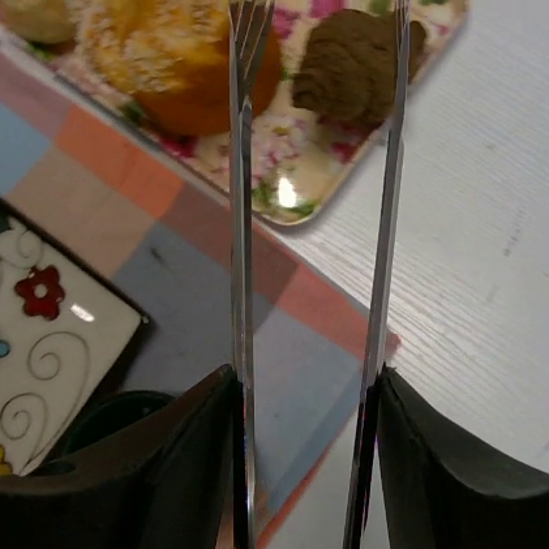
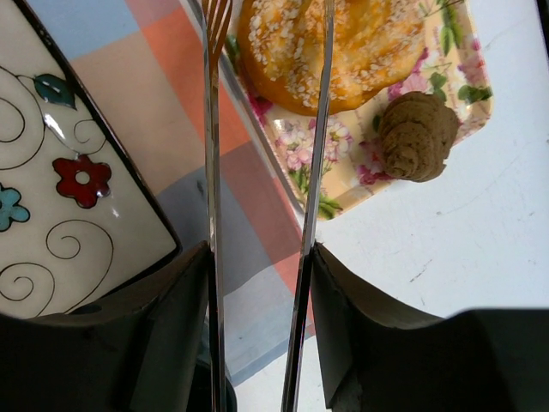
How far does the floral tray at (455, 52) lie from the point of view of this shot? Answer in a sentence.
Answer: The depth is 12.1 inches.
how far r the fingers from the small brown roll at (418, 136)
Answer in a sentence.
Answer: The gap is 6.2 inches.
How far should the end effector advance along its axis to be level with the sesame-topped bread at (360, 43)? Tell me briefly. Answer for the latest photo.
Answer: Close to 4.7 inches.
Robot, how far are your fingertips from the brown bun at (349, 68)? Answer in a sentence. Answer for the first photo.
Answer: Distance is 8.5 inches.
